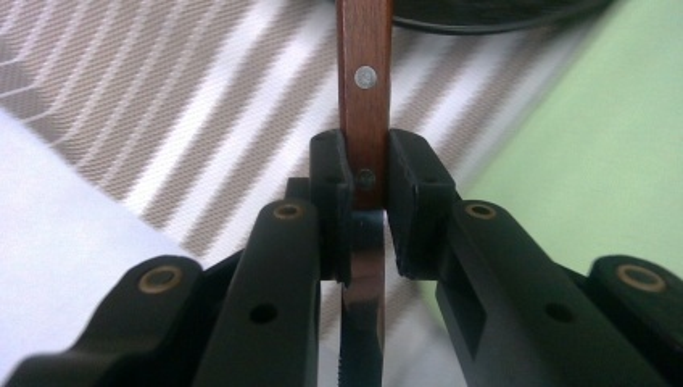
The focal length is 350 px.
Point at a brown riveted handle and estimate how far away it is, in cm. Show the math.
Pixel: (363, 15)
Opposite edges: (340, 104), (389, 104)
Span in pixels = 389 - 340 = 49 px
Real span ≈ 1.3 cm
Distance from the camera = focal length * real span / span in pixels = 350 * 1.3 / 49 = 9.3 cm
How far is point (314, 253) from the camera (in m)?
0.067
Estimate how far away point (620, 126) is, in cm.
14.4
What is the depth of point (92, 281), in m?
0.164
